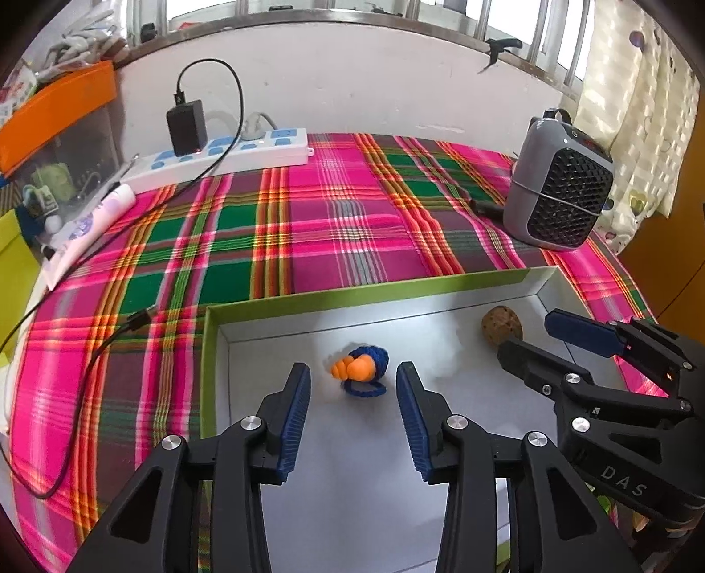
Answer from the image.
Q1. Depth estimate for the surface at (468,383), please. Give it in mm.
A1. 144mm.

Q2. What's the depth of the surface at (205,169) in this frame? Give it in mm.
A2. 268mm.

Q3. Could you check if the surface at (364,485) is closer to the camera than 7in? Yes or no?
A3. Yes.

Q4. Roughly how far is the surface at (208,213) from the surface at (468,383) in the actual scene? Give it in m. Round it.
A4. 0.26m.

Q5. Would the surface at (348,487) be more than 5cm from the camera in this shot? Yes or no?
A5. Yes.

